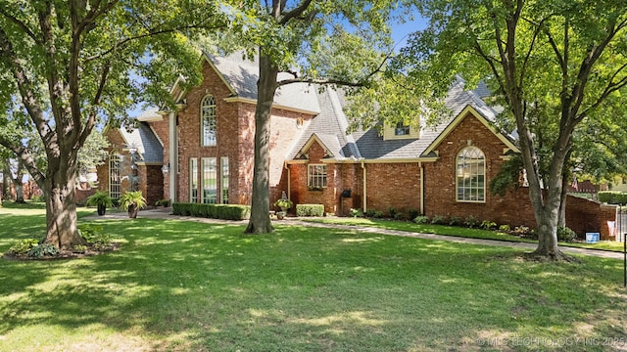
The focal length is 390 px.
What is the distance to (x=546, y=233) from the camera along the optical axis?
998 cm

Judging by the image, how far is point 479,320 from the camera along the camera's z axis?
5.95 meters

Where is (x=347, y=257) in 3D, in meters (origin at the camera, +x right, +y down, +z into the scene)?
(0.90, 2.18, 10.40)

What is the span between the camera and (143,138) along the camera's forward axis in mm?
27609

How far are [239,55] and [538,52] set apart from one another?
17.1m

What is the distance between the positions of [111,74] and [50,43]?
2290 mm

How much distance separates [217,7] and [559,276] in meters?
9.69

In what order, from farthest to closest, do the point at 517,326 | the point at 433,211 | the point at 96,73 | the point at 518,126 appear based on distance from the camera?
the point at 433,211, the point at 96,73, the point at 518,126, the point at 517,326

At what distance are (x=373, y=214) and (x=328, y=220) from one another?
262cm

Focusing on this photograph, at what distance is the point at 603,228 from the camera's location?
1455cm

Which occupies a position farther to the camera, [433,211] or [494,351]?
[433,211]

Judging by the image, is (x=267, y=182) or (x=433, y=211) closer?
(x=267, y=182)

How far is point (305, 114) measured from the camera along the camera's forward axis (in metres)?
24.0

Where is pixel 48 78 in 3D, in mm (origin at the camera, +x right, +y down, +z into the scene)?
(-6740, -2479, 9930)

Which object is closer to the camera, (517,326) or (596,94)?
(517,326)

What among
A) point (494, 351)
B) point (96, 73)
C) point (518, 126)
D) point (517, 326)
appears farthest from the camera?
point (96, 73)

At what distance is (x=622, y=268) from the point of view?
374 inches

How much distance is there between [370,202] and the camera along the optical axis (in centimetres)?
2061

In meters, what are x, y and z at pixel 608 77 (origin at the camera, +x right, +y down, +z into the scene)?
(8.01, -2.67, 10.59)

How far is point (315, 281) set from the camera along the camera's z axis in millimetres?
8031

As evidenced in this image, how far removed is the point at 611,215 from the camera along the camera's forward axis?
1437 centimetres

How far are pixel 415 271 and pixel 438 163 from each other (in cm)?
1045

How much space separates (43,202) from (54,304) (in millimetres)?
31251
